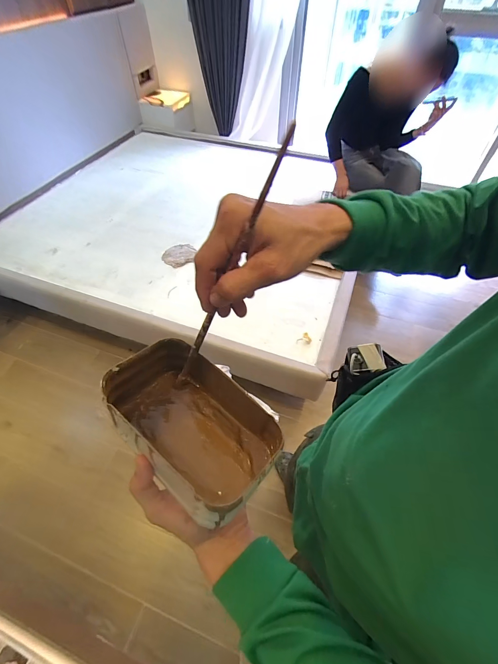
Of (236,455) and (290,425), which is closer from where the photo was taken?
(236,455)

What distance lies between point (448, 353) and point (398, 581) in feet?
0.64

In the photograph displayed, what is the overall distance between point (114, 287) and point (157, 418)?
1.26 meters

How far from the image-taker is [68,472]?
1312mm

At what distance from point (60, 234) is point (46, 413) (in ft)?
2.97

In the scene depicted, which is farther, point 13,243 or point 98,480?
point 13,243

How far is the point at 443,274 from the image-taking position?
369mm

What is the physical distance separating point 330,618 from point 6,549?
4.713 ft

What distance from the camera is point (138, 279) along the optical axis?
147.8cm

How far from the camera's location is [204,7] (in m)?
1.48

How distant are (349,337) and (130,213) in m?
1.47

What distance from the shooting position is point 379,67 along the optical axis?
5.014ft

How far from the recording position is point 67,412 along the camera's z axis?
57.57 inches

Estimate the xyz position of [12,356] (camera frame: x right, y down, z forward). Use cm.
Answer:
(-125.5, 13.1, 161.0)

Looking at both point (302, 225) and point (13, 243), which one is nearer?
point (302, 225)

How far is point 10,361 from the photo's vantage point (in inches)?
62.94

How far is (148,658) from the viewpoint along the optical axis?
0.98 m

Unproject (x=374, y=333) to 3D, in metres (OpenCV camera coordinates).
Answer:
(0.754, 0.006, 1.828)

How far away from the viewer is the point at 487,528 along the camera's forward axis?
0.20 meters

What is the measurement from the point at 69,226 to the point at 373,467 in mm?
1806

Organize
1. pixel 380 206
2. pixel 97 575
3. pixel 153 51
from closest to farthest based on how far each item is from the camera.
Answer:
pixel 380 206 → pixel 97 575 → pixel 153 51

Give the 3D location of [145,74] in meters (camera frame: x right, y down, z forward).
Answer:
(-0.740, -1.845, 2.176)

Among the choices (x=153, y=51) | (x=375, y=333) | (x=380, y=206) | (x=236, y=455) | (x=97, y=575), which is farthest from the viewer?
(x=153, y=51)
